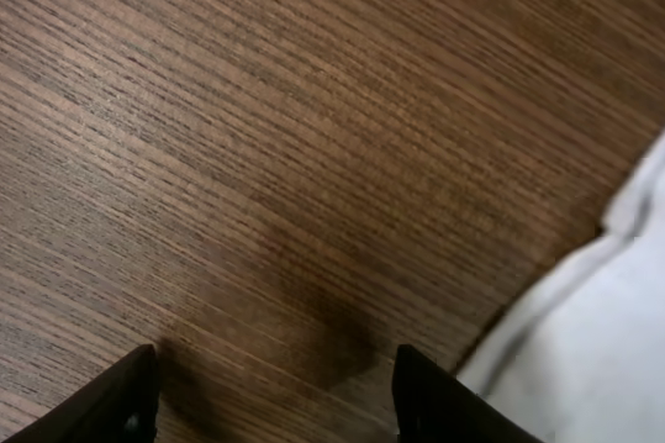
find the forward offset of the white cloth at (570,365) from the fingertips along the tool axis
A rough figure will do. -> ~1cm
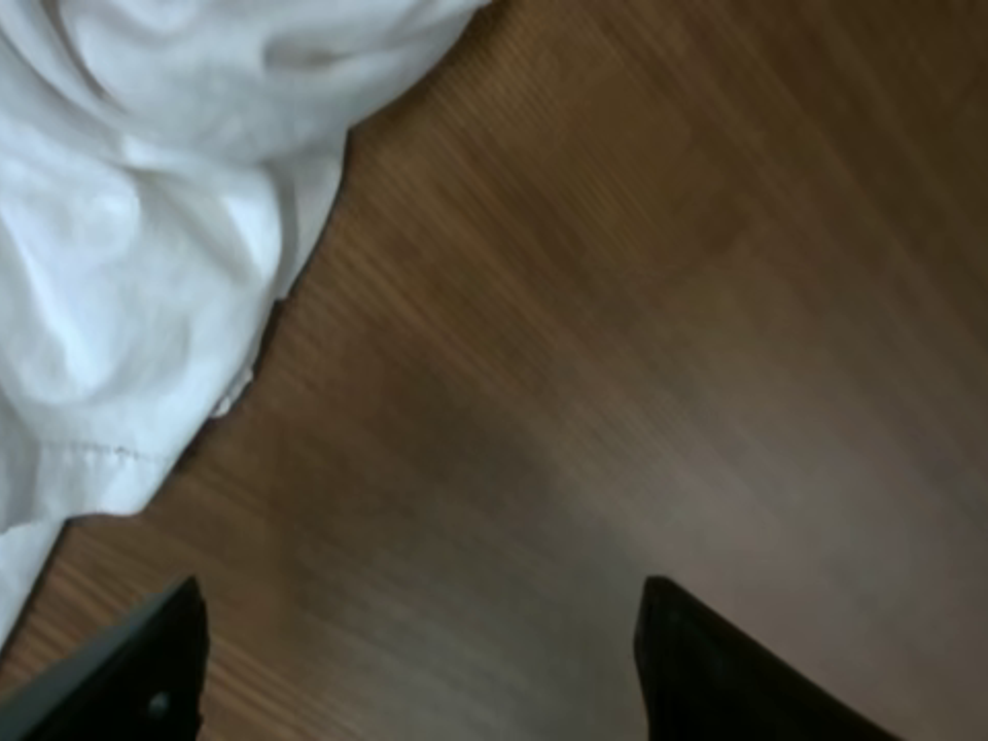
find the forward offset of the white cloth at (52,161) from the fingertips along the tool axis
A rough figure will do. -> ~7cm
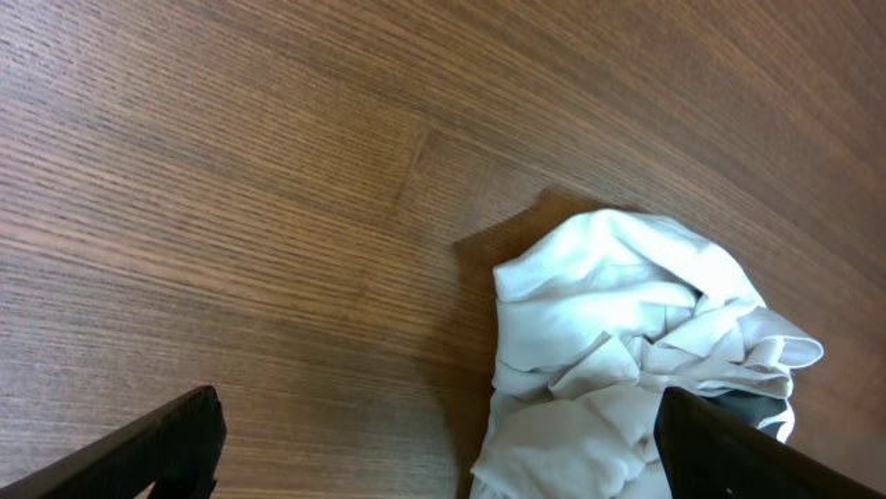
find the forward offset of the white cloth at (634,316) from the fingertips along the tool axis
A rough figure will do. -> ~12cm
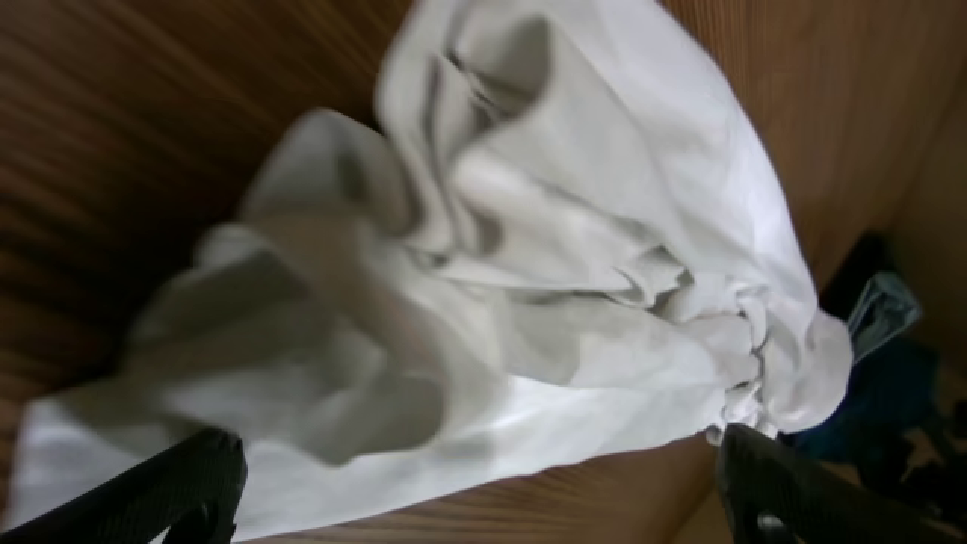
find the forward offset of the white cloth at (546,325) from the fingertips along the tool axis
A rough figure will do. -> ~5cm
